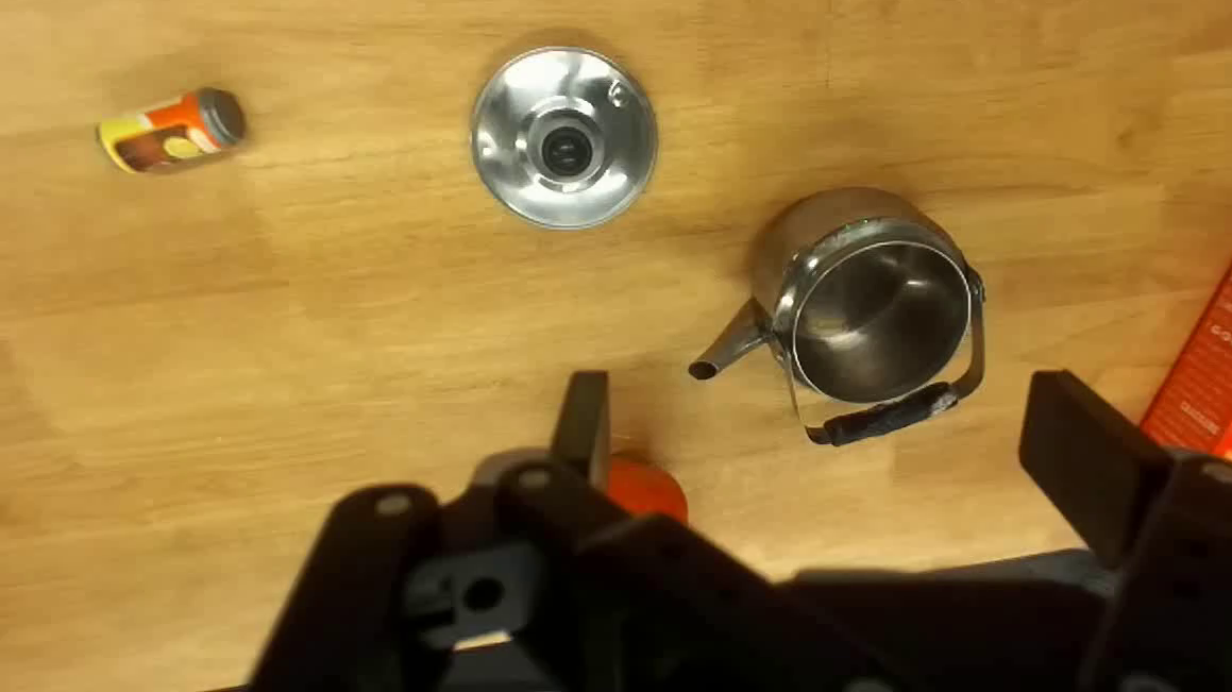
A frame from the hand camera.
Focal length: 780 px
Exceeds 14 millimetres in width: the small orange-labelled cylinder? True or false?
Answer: true
